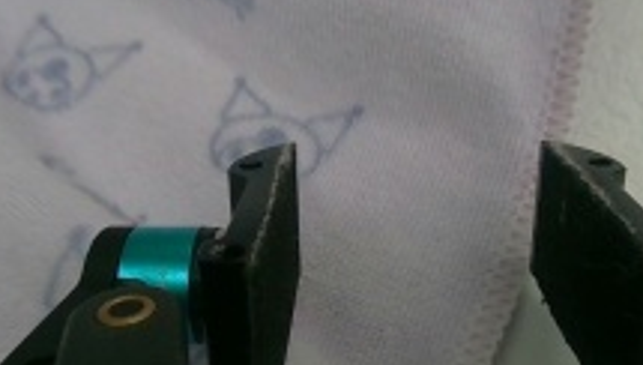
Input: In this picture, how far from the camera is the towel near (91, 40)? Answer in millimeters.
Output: The depth of the towel near (91, 40) is 136 mm.
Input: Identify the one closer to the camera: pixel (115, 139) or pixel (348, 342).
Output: Of the two, pixel (115, 139) and pixel (348, 342), the one nearest the camera is pixel (348, 342).
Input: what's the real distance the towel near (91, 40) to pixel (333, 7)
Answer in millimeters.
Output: From the towel near (91, 40) to pixel (333, 7) it is 51 mm.
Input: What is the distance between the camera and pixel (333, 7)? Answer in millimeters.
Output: Looking through the camera, pixel (333, 7) is about 124 mm away.
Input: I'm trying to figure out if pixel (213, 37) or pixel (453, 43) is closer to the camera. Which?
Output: Looking at pixel (213, 37) and pixel (453, 43), the camera sits closer to pixel (453, 43).
